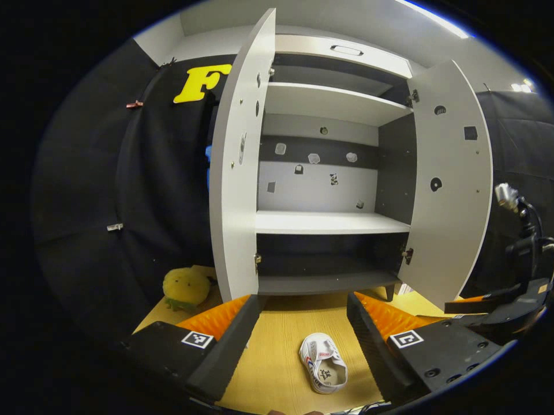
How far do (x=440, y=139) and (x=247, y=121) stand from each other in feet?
1.577

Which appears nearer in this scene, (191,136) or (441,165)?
(441,165)

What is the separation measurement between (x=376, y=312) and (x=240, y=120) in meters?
0.277

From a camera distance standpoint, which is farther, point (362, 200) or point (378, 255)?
point (362, 200)

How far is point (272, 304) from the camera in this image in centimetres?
55.8

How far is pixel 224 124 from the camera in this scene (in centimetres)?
17.3

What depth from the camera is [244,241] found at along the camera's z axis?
0.315 meters

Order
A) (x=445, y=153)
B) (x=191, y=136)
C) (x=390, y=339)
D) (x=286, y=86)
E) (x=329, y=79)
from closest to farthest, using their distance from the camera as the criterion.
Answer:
(x=390, y=339) → (x=445, y=153) → (x=286, y=86) → (x=329, y=79) → (x=191, y=136)

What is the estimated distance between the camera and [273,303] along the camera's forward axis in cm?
56.1

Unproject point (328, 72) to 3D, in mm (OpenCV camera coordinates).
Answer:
(172, -594, 508)

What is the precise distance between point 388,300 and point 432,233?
0.348m

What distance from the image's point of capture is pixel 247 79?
0.661ft

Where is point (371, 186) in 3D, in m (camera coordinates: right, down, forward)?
(0.398, -0.105, 0.706)

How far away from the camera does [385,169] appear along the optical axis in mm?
625

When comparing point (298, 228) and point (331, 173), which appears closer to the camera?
point (298, 228)

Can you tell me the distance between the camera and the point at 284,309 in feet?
1.728

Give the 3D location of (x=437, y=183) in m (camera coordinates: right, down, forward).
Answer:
(0.413, -0.076, 0.344)

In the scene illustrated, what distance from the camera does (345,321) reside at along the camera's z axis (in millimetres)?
443

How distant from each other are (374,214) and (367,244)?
0.171 m

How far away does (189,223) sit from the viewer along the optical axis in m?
0.787

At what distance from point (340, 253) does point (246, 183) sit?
0.571 m

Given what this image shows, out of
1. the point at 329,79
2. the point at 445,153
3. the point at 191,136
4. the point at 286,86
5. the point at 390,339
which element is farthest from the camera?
the point at 191,136

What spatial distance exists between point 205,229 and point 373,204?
2.472 ft
